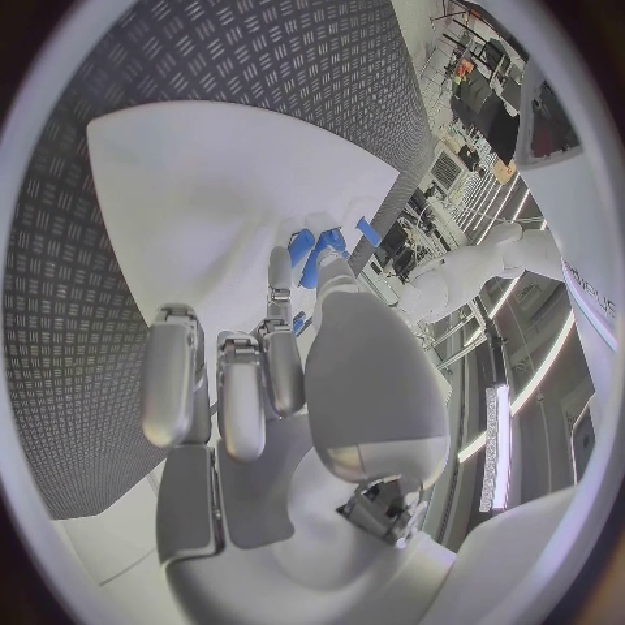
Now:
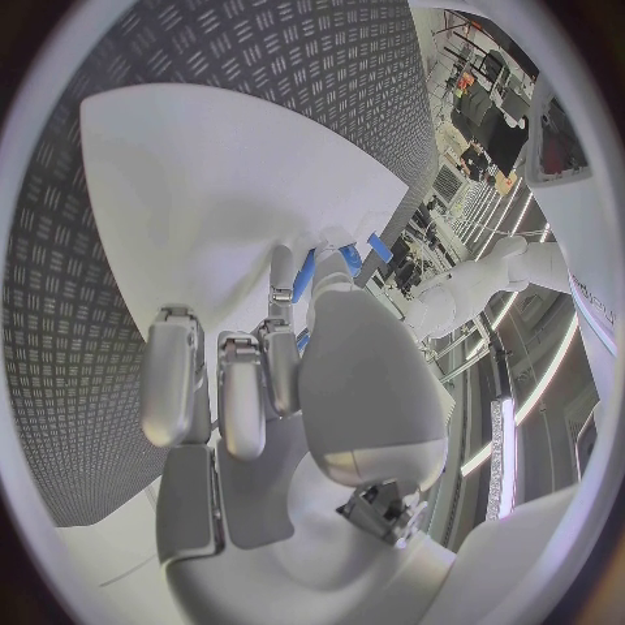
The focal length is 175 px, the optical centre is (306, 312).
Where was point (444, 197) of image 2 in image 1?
[443, 184]
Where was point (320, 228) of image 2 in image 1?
[309, 216]
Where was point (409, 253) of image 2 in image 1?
[407, 239]
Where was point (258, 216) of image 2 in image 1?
[248, 209]
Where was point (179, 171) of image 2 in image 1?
[177, 175]
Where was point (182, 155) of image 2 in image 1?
[180, 161]
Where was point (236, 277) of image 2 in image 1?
[230, 264]
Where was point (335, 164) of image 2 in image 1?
[320, 157]
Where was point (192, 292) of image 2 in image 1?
[190, 278]
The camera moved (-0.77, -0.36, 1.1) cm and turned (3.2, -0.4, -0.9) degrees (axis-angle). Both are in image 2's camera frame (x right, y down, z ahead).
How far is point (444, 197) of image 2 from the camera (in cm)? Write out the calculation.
In image 1: (443, 184)
Lens distortion: too large to triangulate
Depth by eye ≈ 188.6 cm
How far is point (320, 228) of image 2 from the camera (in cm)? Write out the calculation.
In image 1: (309, 216)
Lens distortion: too large to triangulate
Depth by eye ≈ 14.3 cm
